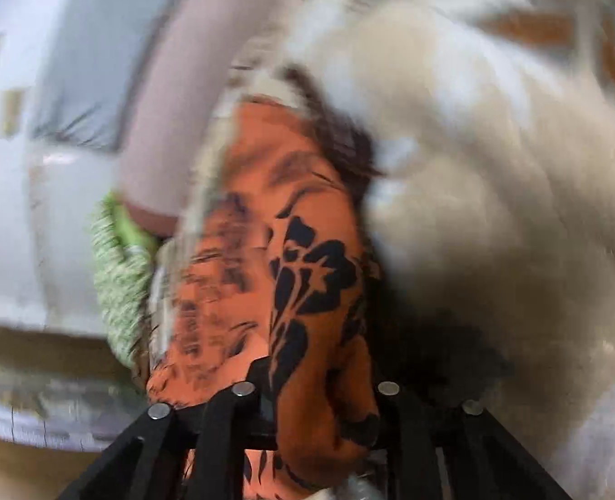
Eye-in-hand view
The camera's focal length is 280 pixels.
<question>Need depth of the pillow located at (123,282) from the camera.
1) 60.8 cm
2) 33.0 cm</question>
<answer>1</answer>
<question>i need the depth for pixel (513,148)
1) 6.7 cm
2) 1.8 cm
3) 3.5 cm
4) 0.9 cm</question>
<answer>1</answer>
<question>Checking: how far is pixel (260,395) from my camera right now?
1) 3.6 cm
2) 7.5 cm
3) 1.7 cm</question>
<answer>2</answer>
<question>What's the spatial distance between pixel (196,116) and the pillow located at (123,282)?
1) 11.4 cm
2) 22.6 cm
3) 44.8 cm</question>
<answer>3</answer>
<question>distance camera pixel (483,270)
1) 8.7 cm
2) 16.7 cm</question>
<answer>1</answer>
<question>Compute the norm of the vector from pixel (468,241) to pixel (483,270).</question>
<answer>1.3 cm.</answer>
